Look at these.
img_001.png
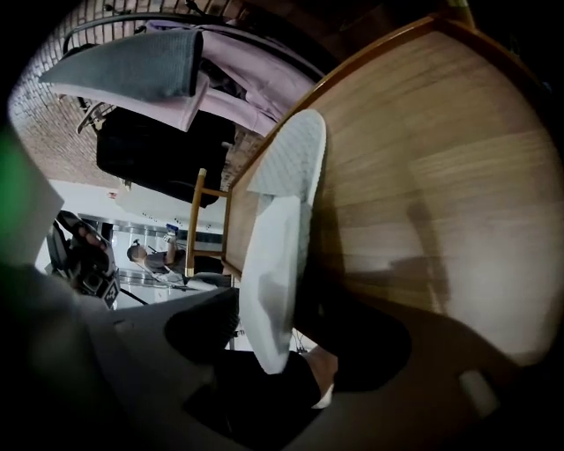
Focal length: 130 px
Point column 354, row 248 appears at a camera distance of 9.5 centimeters.
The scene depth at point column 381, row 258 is 7.6 centimeters.
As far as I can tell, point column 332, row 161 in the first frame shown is 11.8 centimeters from the camera.
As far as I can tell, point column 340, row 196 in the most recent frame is 10.8 centimeters from the camera.
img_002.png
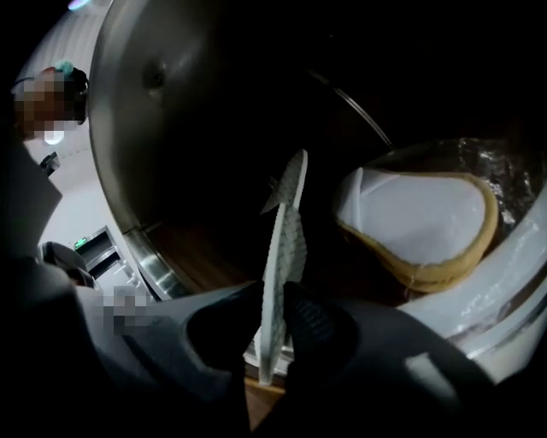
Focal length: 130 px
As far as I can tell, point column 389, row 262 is 7.2 centimeters from the camera.
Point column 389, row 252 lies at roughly 7.4 centimeters from the camera.
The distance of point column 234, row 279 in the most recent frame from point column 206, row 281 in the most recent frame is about 4.8 centimeters.
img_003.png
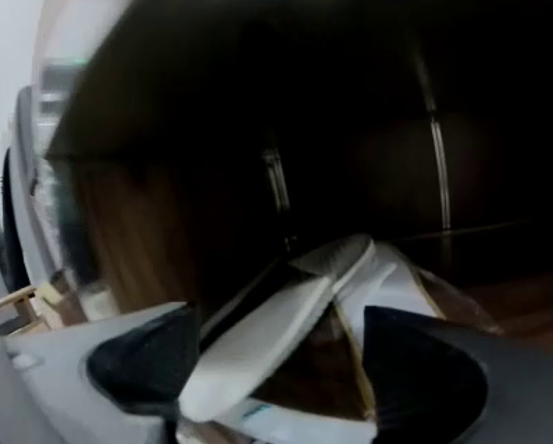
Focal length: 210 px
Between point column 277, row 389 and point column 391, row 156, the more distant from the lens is point column 391, row 156.
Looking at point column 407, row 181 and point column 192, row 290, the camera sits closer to point column 192, row 290.
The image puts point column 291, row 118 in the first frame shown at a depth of 16.6 centimeters.
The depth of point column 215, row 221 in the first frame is 171.7 centimeters.
